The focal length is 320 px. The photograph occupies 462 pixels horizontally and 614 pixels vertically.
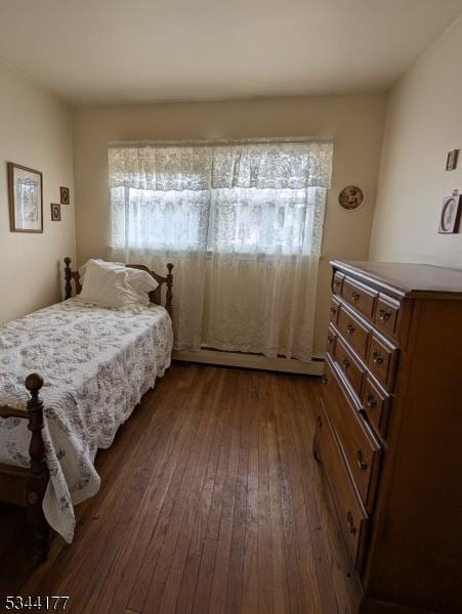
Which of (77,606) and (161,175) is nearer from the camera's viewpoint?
(77,606)

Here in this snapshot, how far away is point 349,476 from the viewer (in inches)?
50.8

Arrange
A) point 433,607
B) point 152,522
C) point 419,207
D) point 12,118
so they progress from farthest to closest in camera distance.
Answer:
1. point 12,118
2. point 419,207
3. point 152,522
4. point 433,607

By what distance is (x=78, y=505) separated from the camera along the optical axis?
157 centimetres

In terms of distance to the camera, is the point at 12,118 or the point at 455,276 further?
the point at 12,118

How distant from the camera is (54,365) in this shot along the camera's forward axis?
1681 mm

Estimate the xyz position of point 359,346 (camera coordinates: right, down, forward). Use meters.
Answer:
(0.53, 0.16, 1.32)

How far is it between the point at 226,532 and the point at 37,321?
6.42 feet

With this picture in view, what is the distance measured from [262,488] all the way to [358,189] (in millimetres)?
2470

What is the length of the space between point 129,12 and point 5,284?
2092 millimetres

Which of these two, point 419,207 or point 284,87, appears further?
point 284,87

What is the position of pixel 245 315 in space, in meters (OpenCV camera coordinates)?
(0.14, 0.09, 3.15)

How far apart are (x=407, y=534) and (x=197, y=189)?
9.24 feet

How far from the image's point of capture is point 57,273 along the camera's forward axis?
10.4ft

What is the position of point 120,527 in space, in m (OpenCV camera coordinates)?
(-0.51, 1.01, 1.46)

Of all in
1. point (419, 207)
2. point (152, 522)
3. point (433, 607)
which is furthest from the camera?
point (419, 207)

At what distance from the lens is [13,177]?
99.2 inches

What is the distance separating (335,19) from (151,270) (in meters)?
2.33

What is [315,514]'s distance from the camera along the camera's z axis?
1581 mm

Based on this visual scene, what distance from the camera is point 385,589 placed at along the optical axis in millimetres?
1088

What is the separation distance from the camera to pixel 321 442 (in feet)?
5.98

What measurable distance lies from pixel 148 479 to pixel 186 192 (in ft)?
7.86

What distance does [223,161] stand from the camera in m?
2.90
